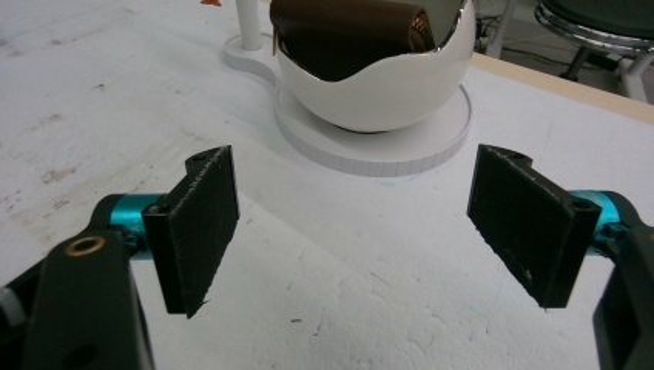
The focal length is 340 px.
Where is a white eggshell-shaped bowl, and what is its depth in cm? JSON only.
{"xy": [394, 93], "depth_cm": 19.8}
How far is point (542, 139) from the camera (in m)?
0.274
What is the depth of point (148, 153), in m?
0.255
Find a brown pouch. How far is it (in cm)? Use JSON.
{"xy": [337, 34], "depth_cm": 20.1}
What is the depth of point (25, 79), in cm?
32.0
